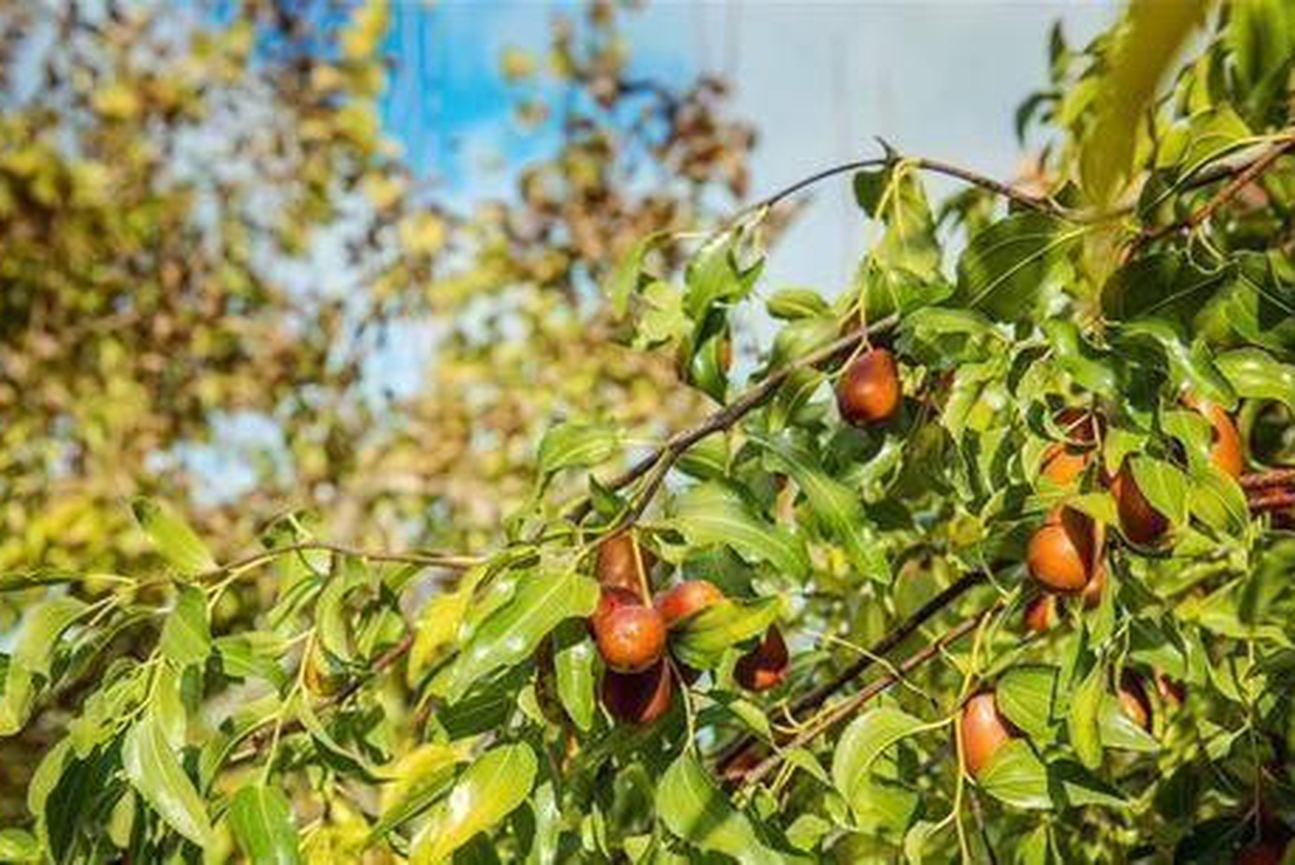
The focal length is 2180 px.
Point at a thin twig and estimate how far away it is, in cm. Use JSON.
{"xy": [716, 426], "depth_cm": 83.9}
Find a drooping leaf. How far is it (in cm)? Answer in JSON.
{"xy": [522, 624], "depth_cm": 72.7}
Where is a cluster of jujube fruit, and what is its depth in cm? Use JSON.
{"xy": [648, 635], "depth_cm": 75.2}
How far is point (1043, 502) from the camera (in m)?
0.788
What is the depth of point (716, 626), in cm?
76.4
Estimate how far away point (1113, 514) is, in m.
0.756
